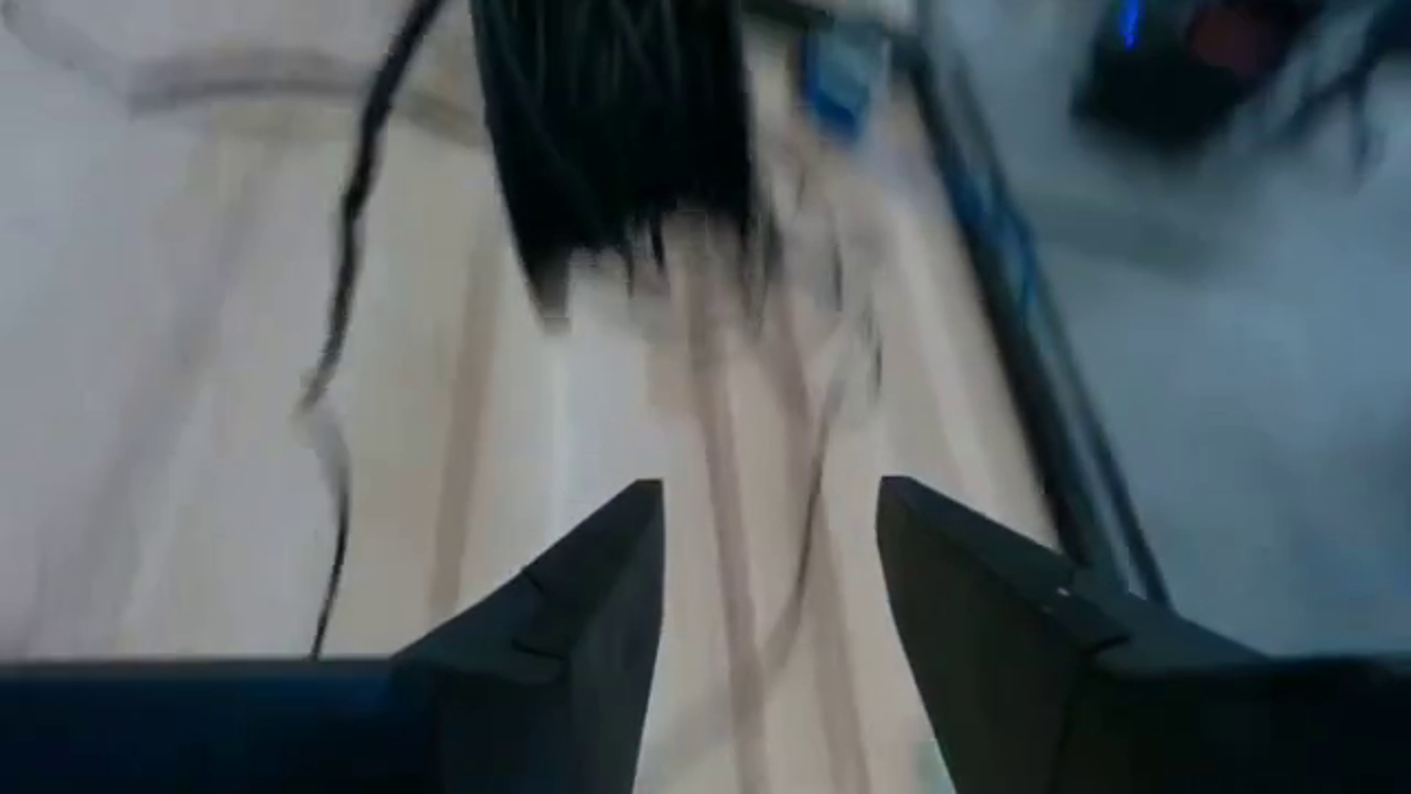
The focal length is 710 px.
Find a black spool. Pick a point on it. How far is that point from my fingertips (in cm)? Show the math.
Where the fingertips would meet: at (772, 513), depth ~ 10.9 cm
Black spool: at (609, 73), depth ~ 10.3 cm
Ahead = object depth - fingertip depth = 10.3 - 10.9 = -0.6 cm
Right of the fingertips ~ -2.4 cm
Down from the fingertips ~ -6.4 cm
Distance = sqrt(ahead**2 + right**2 + down**2) = sqrt((-0.6)**2 + (-2.4)**2 + (-6.4)**2) = 6.9 cm
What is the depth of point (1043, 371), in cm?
42.4
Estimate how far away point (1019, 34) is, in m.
2.62
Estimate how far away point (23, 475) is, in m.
0.24
